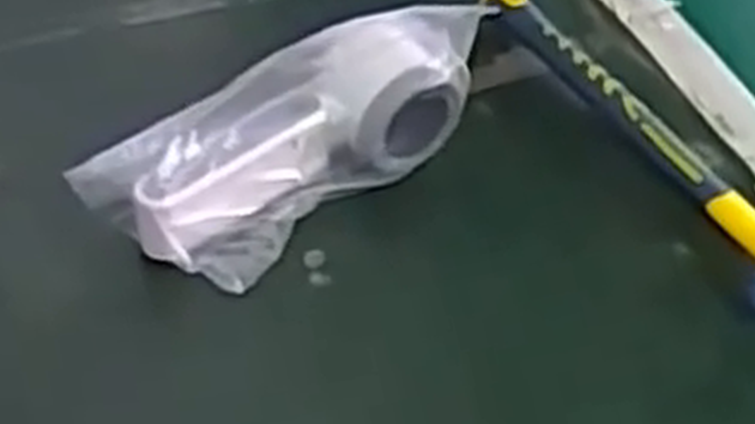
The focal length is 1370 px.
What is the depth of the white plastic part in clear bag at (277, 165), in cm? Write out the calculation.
Edges: (114, 223), (490, 9)
Actual size ≈ 20.1 cm
Size in the image = √((490 − 114)² + (223 − 9)²) = 433 px
Depth = focal length × actual size ÷ size in the image = 1370 × 20.1 ÷ 433 = 63.6 cm
